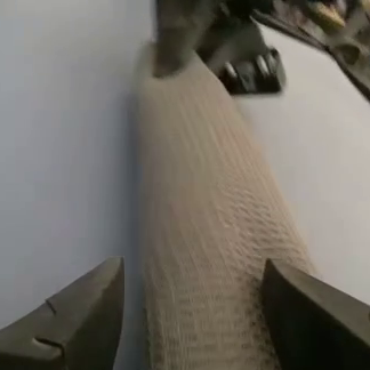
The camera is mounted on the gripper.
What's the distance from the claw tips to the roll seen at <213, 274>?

0.6 centimetres

